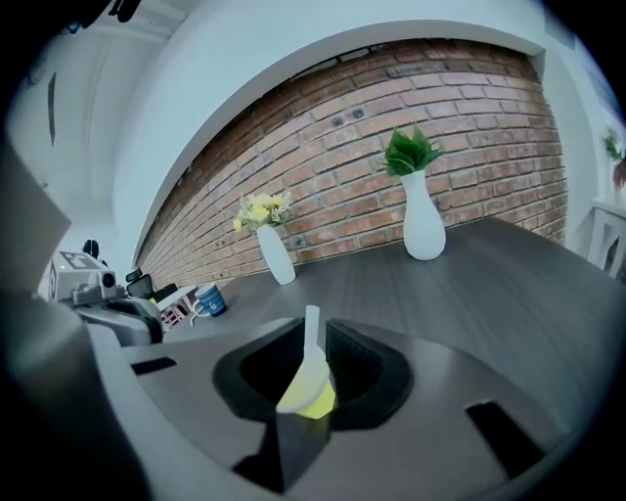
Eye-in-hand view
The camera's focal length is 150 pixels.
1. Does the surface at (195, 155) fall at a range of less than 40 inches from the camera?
Yes
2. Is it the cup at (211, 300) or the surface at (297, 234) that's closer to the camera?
The cup at (211, 300) is the nearer one.
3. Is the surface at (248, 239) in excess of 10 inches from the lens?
Yes
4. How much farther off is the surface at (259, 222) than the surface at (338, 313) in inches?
About 6.3 inches further away.
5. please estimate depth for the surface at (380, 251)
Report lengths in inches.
The depth is 18.1 inches.
